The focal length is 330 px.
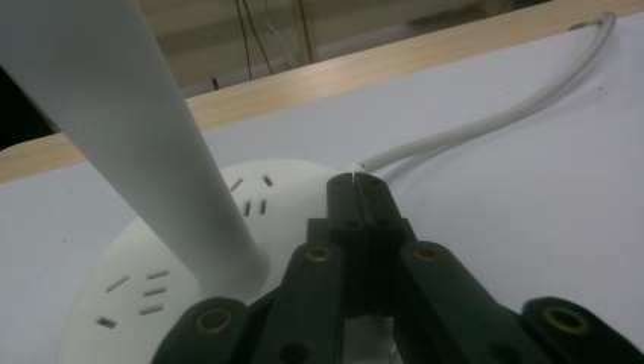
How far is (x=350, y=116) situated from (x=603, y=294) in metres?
0.150

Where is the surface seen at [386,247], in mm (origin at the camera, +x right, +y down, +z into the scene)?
(16, 16, 80)

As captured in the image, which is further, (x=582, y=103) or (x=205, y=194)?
(x=582, y=103)

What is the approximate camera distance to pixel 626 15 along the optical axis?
0.817 ft

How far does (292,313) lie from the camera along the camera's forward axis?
56mm

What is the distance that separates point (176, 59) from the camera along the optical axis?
3.893 feet

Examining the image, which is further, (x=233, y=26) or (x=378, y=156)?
(x=233, y=26)

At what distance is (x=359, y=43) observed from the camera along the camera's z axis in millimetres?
1416

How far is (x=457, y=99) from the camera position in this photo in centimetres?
20.5

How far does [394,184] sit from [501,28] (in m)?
0.245

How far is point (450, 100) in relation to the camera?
0.205 metres

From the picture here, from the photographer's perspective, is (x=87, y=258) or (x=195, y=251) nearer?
(x=195, y=251)

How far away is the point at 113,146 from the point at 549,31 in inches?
13.91

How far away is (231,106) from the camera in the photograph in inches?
10.96

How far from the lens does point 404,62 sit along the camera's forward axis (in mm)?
294

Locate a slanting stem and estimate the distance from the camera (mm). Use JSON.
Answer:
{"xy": [138, 114], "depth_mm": 60}

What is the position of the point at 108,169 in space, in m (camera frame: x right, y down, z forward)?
(-0.043, -0.003, 0.066)

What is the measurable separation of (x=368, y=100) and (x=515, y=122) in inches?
3.46
